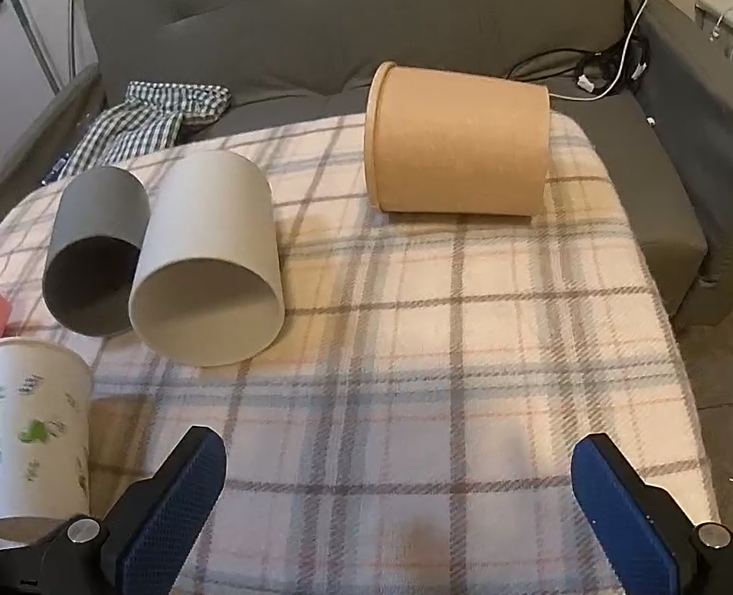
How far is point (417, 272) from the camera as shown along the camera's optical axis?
236 millimetres

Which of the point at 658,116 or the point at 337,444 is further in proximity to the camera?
the point at 658,116

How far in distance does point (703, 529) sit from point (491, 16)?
0.864 metres

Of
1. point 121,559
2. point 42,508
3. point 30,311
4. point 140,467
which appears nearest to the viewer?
point 121,559

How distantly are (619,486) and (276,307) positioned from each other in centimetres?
16.2

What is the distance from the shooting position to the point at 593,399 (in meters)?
0.172

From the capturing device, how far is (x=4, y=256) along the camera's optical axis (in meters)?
0.355

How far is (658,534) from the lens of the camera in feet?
0.210

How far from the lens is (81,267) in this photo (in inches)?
10.39

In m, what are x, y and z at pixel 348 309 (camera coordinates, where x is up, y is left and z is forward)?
(-0.006, 0.009, 0.229)

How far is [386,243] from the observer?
0.255 metres

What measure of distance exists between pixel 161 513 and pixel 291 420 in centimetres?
11.9

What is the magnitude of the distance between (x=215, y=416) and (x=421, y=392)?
9.4 cm

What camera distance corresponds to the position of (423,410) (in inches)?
7.33

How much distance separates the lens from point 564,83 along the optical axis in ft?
2.394

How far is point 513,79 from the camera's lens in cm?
75.6

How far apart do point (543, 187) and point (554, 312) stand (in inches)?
2.37

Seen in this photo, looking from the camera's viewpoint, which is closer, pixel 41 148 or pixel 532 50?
pixel 532 50

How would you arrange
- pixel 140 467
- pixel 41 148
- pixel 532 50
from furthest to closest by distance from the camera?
1. pixel 41 148
2. pixel 532 50
3. pixel 140 467

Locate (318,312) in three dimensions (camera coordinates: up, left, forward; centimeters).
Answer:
(-0.7, 2.4, 23.2)

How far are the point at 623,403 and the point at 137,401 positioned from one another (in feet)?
0.742

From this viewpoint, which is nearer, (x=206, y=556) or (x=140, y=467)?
(x=206, y=556)

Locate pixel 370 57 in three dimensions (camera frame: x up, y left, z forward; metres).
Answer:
(0.452, -0.001, 0.808)
